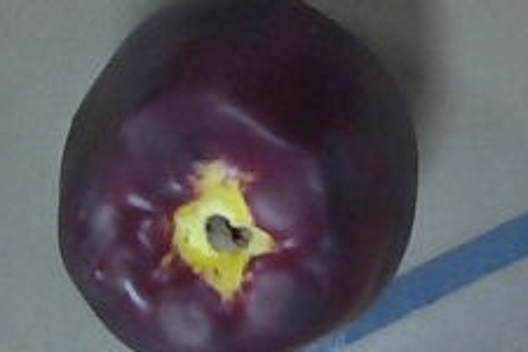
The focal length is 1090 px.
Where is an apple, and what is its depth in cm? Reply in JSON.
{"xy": [240, 167], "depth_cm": 19.5}
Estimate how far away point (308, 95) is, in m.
0.204
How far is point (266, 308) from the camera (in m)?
0.198
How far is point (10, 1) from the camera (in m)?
0.273
